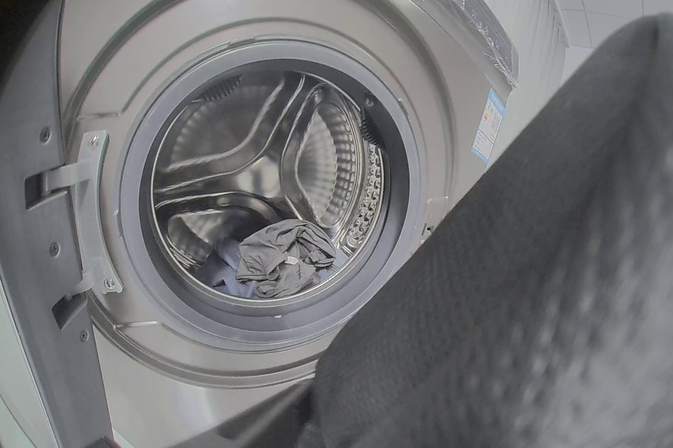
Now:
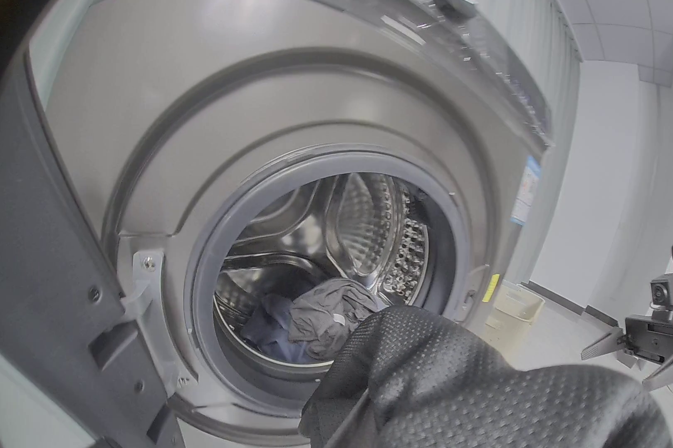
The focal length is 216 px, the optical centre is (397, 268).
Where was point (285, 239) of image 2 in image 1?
[244, 180]
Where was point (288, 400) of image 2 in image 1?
[226, 327]
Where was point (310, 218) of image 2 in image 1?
[271, 159]
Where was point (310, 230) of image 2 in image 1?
[270, 174]
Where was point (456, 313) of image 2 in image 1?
[412, 244]
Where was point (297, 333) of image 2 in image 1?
[245, 272]
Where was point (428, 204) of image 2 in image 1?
[377, 114]
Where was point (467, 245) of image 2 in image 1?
[422, 165]
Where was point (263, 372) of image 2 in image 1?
[199, 299]
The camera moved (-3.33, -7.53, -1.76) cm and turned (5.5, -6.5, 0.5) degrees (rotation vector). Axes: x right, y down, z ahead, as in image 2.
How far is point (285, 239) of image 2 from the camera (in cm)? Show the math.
In image 1: (244, 180)
Lens distortion: too large to triangulate
Depth by eye ≈ 40.1 cm
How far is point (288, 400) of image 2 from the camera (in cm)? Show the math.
In image 1: (226, 327)
Lens distortion: too large to triangulate
Depth by eye ≈ 21.9 cm
